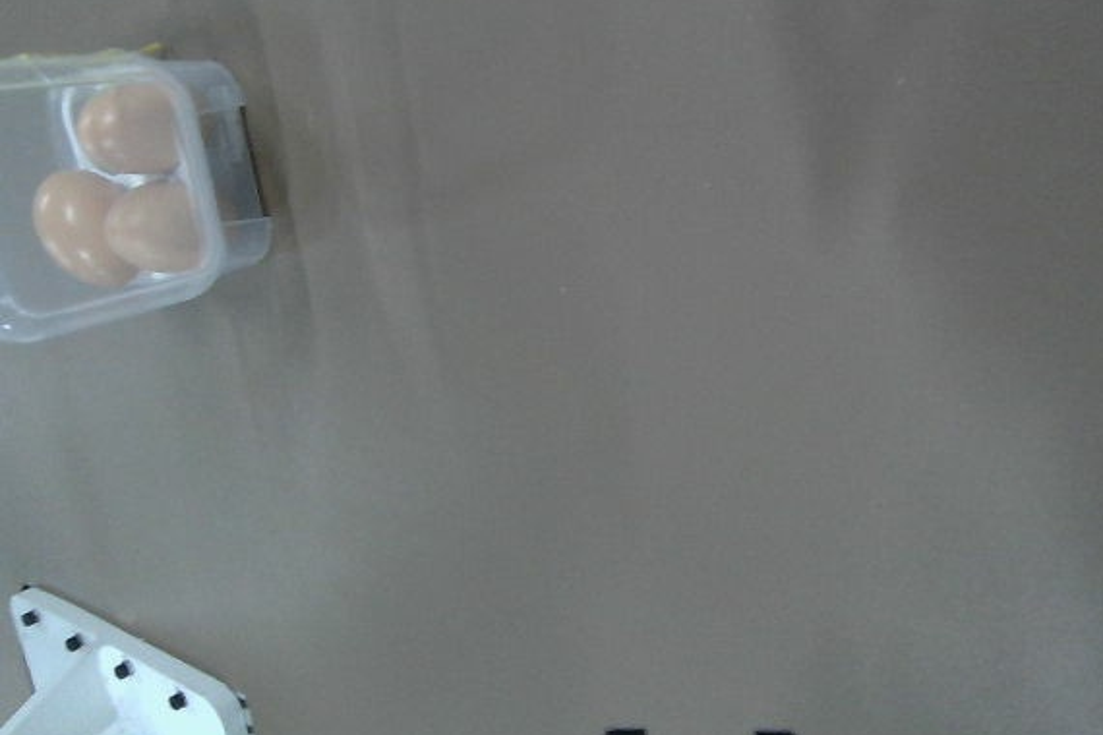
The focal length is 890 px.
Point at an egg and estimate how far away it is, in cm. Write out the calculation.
Pixel: (126, 124)
Edge pixels: (127, 84), (127, 173)
Span in pixels = 173 − 84 = 89 px
True span ≈ 3.7 cm
Distance = focal length × true span ÷ span in pixels = 890 × 3.7 ÷ 89 = 37.0 cm
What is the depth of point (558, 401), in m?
0.359
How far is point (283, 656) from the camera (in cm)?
52.0
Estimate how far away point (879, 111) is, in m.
0.265
